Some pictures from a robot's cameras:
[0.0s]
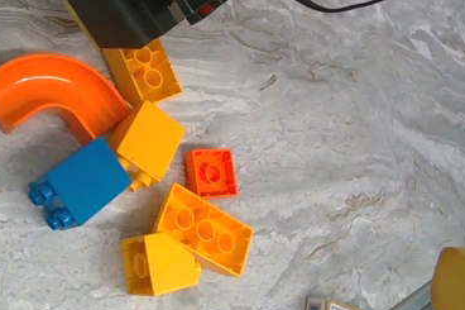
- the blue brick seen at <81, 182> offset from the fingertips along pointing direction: 5.6 in
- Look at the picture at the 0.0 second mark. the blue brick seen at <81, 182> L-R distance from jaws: 2.0 in left
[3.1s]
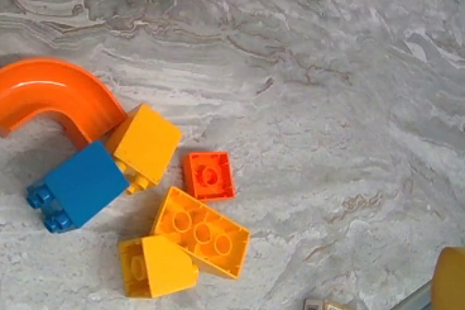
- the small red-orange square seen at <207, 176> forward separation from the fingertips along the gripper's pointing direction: 8.2 in
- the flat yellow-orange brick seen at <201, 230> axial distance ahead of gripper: 6.7 in
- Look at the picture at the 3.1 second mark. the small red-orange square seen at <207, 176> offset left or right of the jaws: 0.7 in right
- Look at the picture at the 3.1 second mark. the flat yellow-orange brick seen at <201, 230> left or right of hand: right
